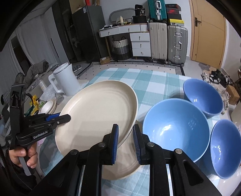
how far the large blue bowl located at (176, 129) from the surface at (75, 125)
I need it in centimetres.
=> 32.2 centimetres
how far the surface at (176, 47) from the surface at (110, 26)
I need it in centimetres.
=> 162.3 centimetres
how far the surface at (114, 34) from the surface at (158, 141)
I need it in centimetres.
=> 229.9 centimetres
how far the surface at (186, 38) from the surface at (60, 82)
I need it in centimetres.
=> 219.0 centimetres
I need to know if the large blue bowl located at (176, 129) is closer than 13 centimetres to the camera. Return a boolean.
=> false
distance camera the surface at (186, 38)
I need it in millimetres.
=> 1185 millimetres
